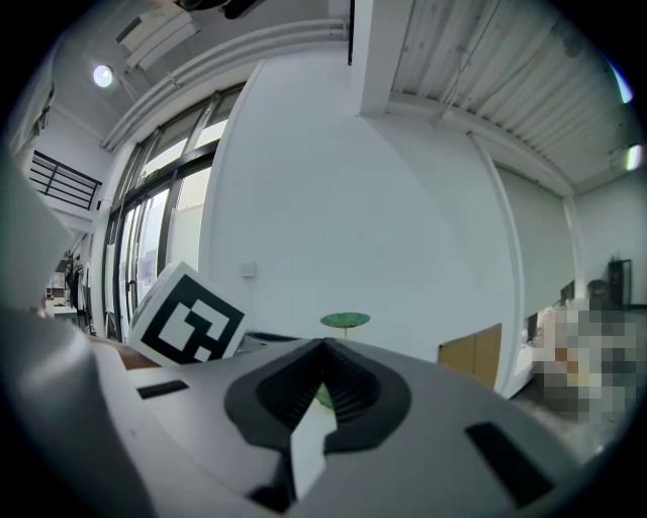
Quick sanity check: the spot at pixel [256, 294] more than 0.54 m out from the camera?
yes
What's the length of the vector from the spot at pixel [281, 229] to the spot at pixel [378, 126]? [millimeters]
around 1069 mm
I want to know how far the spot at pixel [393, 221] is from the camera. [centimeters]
around 81.4 cm
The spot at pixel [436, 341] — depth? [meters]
around 0.720 m
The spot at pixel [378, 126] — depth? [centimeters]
around 90.4 cm
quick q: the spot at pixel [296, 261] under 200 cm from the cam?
yes
